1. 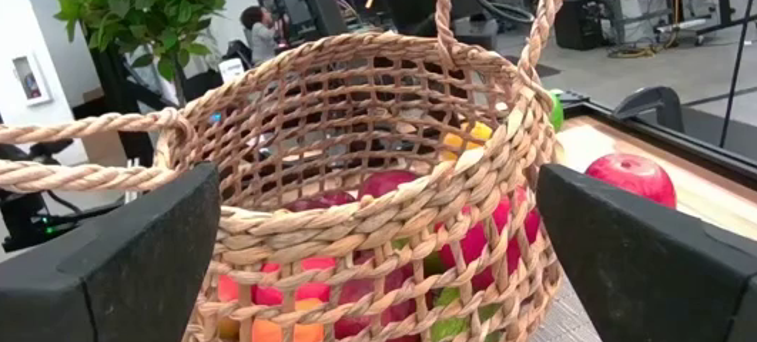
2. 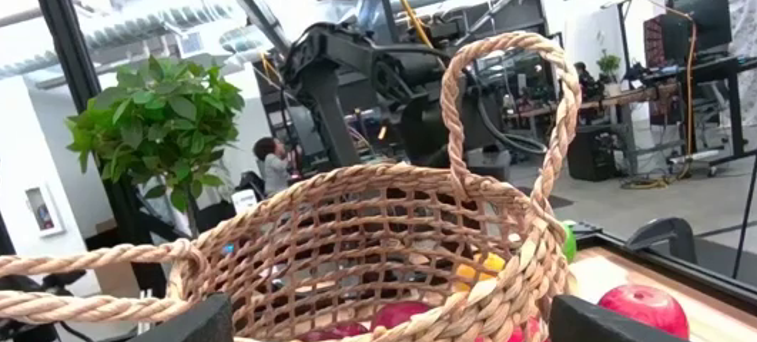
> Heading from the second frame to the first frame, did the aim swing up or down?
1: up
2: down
2
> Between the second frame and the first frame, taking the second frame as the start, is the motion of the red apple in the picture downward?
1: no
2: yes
1
